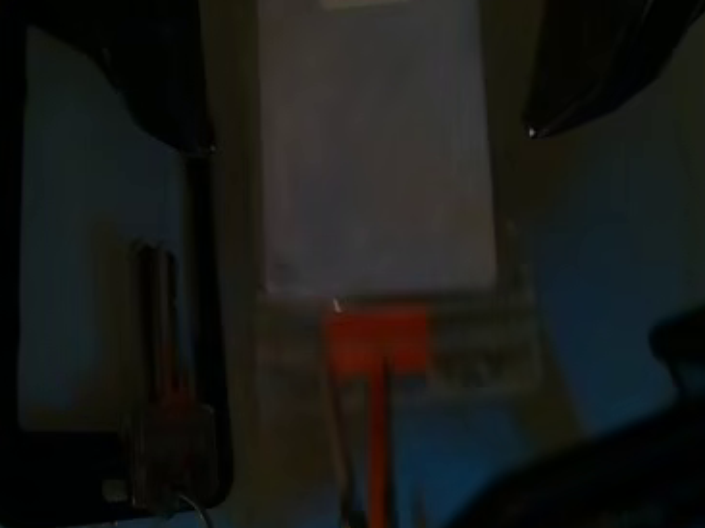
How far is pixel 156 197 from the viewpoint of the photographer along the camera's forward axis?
185mm

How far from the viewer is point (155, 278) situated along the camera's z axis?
180mm

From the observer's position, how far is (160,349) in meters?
0.18

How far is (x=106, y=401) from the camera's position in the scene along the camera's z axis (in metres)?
0.16

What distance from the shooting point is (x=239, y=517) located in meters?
0.18

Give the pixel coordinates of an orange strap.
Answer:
(380, 446)

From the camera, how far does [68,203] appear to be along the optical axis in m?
0.17

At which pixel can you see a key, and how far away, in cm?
[164, 390], 17.5 cm
